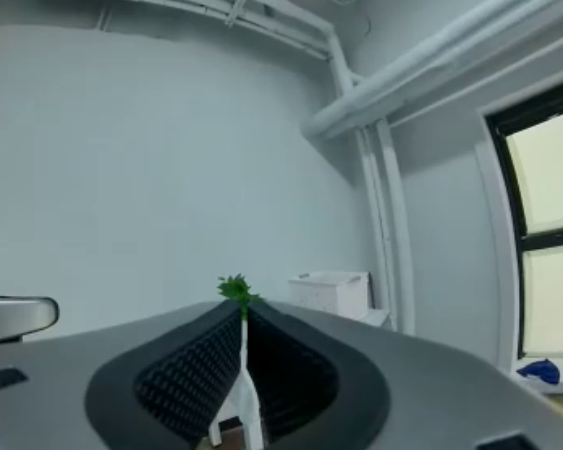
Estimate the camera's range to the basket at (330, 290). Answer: Close to 109.5 cm.
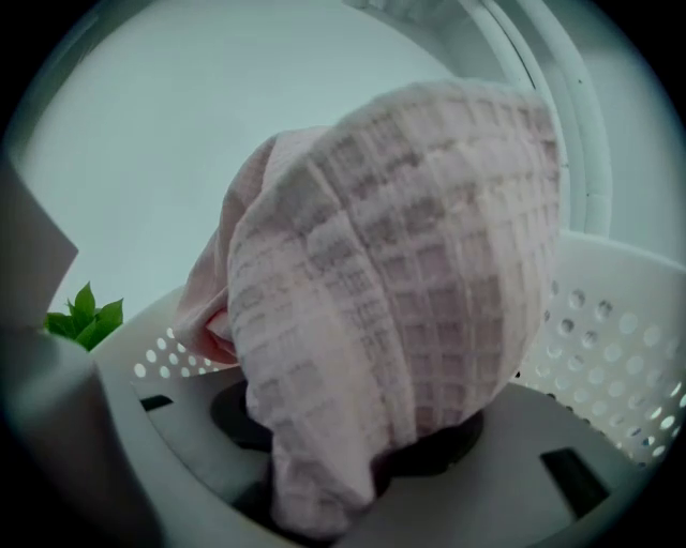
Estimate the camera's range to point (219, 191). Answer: Close to 30.8 cm.
